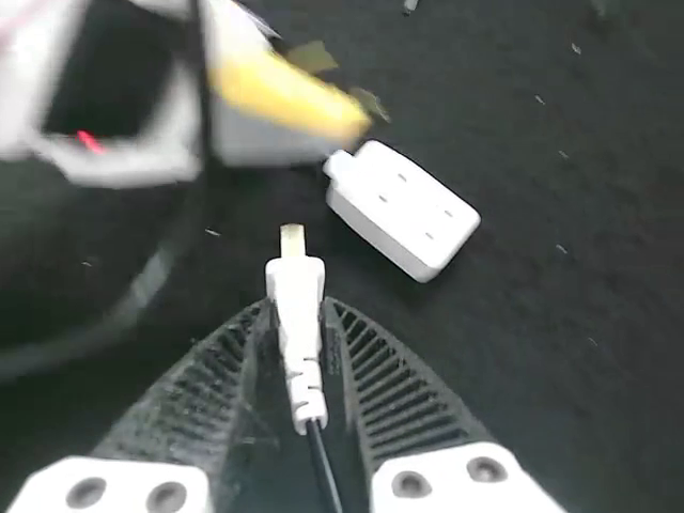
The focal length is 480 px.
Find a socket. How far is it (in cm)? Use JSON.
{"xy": [405, 208], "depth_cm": 16.7}
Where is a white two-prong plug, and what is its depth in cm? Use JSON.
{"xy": [294, 277], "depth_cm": 12.3}
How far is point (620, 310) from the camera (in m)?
0.182
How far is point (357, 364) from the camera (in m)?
0.104
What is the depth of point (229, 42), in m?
0.107
